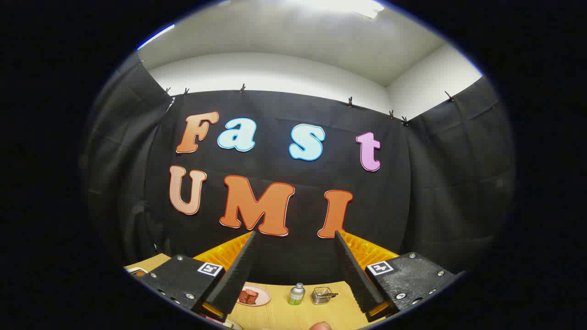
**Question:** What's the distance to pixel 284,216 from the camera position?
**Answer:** about 27.2 in

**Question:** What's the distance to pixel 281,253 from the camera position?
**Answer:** about 25.4 in

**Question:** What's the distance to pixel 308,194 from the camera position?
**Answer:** about 28.7 in

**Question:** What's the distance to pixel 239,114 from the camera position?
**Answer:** about 32.7 in

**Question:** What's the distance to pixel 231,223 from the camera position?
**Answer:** about 26.2 in

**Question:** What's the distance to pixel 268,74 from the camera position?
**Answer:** about 56.5 in

